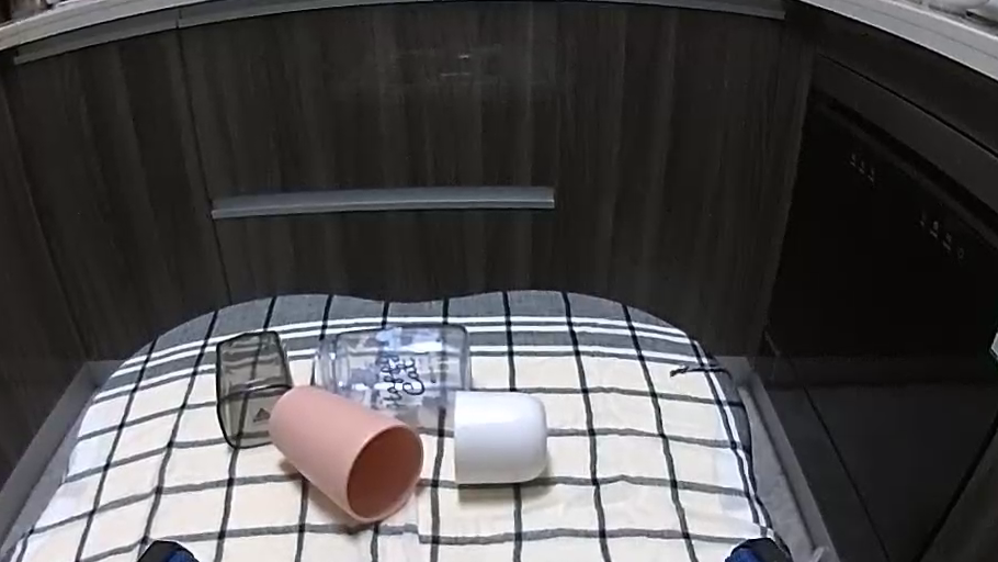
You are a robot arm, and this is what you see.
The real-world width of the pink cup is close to 67 mm.
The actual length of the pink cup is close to 119 mm.
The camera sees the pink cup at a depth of 429 mm.
